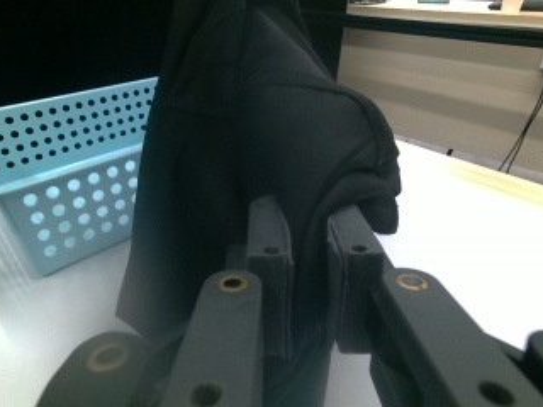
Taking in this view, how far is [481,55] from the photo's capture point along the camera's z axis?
50.08 inches

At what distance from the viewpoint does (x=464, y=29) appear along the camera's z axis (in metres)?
1.00

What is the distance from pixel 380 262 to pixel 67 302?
267 mm

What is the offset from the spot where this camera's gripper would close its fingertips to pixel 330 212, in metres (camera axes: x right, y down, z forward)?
(0.008, -0.004, -0.014)

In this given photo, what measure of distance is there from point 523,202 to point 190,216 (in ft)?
1.36

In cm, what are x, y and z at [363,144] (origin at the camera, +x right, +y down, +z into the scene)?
(2.8, -1.8, 11.2)

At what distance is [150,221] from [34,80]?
87.1 cm

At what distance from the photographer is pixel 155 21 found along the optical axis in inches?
35.33

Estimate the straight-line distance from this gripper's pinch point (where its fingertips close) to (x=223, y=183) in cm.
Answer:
3.5

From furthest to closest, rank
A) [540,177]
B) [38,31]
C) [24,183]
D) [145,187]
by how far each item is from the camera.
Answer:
[540,177]
[38,31]
[24,183]
[145,187]

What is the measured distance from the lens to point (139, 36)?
0.90 meters

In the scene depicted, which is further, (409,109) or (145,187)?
(409,109)

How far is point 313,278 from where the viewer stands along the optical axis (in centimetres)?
9.5

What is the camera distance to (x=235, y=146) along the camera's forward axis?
0.440ft

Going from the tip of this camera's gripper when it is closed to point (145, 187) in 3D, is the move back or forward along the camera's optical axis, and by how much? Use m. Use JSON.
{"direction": "forward", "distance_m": 0.035}

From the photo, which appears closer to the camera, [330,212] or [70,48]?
[330,212]

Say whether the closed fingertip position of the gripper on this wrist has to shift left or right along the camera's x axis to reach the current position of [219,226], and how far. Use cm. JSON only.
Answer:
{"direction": "left", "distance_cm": 2.6}

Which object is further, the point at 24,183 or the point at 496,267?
the point at 496,267

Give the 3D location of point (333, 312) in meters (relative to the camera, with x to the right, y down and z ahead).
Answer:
(0.014, 0.026, 0.087)

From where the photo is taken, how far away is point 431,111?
146.4 centimetres

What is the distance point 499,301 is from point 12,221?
350 millimetres

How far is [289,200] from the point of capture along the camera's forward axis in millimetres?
105

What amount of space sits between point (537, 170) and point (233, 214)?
1.52 metres

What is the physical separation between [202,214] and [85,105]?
37.8 cm

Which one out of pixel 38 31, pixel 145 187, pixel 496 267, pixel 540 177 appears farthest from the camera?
pixel 540 177

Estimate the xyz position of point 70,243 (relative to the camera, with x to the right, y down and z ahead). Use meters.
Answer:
(-0.160, 0.032, 0.289)

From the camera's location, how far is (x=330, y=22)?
3.927 feet
